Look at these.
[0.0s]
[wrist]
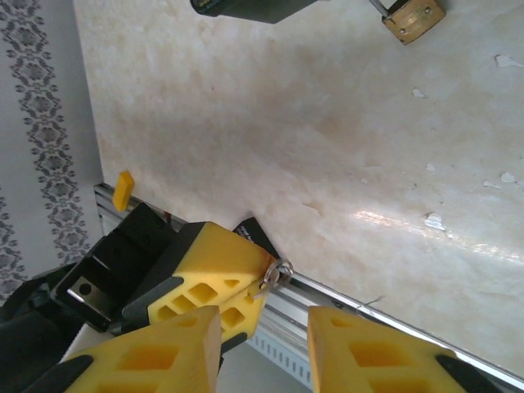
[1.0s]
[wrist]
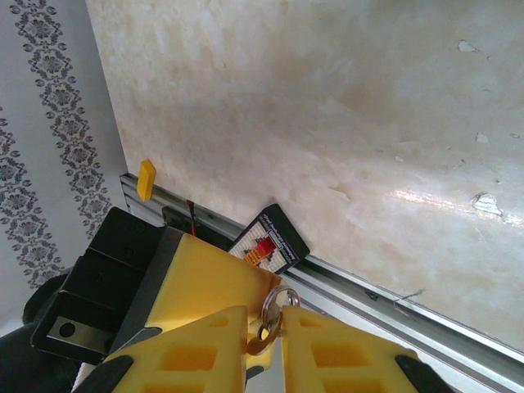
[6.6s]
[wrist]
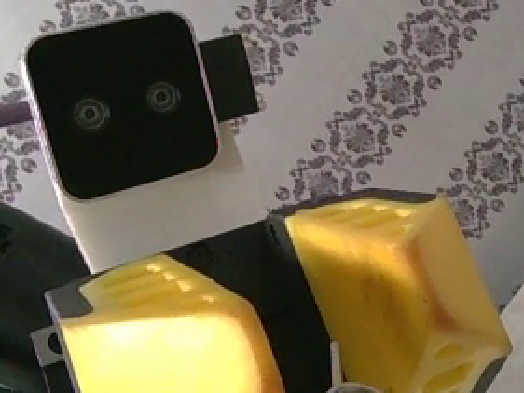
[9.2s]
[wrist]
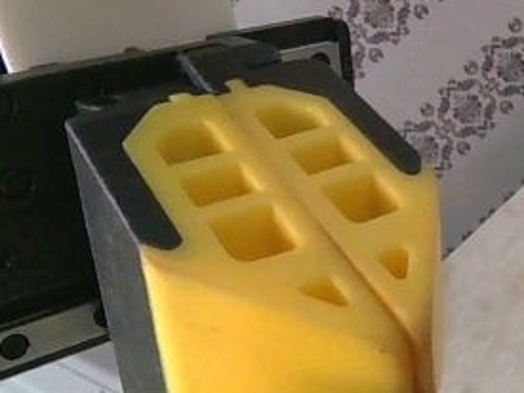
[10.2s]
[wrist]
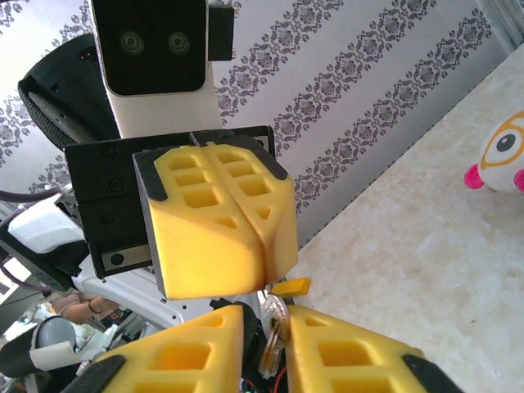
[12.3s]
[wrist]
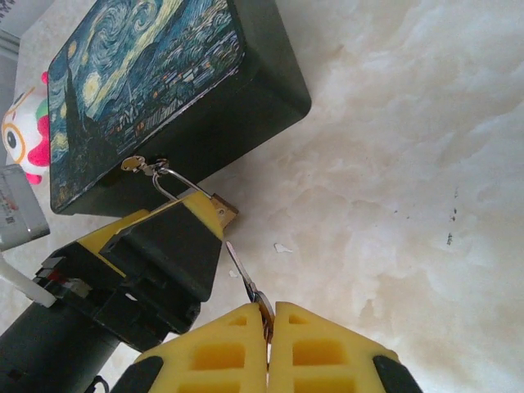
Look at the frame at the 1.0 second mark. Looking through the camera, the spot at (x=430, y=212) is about 234 mm away.
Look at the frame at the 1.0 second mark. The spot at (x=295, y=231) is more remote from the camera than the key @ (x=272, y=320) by 246 mm.
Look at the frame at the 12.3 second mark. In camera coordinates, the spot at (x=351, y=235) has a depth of 216 mm.
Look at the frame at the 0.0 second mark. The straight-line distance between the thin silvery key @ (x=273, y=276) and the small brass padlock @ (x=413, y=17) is 189 mm.
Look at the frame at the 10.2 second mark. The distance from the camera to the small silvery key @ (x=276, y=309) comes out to 89 mm.
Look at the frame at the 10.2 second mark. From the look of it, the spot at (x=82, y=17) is 594 mm from the camera.
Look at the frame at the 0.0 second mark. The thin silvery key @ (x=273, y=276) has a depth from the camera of 140 mm.
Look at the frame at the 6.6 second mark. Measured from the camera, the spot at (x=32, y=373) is 253 mm away.
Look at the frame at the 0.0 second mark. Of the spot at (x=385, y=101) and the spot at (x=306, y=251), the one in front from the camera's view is the spot at (x=385, y=101).
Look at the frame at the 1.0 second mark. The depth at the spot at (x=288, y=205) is 346 mm.
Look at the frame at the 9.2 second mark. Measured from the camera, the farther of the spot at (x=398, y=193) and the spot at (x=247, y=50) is the spot at (x=247, y=50).
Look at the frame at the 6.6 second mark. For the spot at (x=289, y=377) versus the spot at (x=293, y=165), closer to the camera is the spot at (x=289, y=377).
